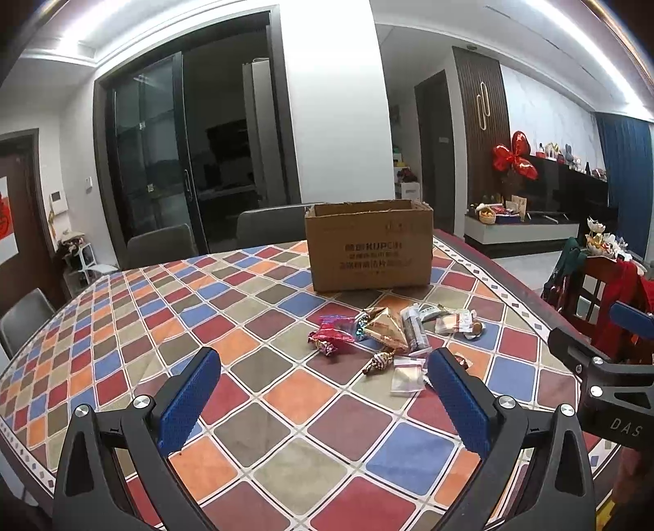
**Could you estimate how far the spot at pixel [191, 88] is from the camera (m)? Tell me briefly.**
In camera coordinates, the spot at pixel [191, 88] has a depth of 1.27 m.

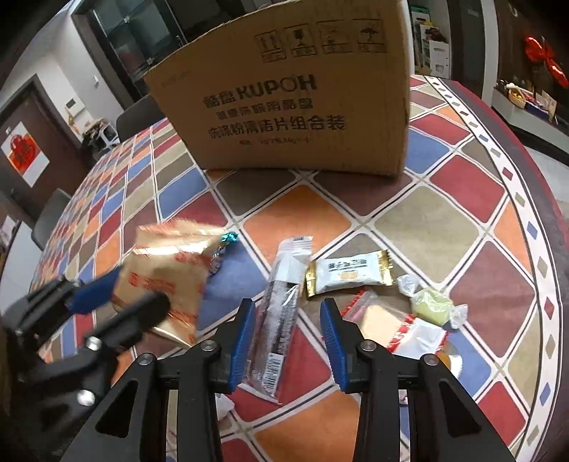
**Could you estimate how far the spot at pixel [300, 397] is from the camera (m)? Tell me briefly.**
In camera coordinates, the spot at pixel [300, 397] has a depth of 0.11 m.

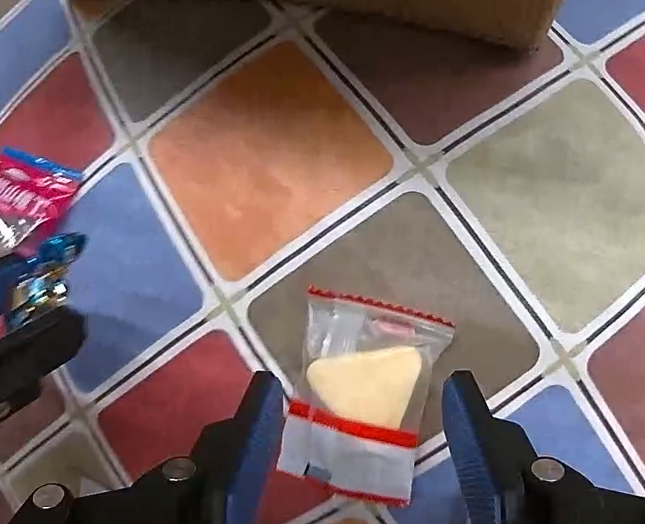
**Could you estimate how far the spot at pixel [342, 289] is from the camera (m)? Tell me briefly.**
In camera coordinates, the spot at pixel [342, 289] has a depth of 0.14 m.

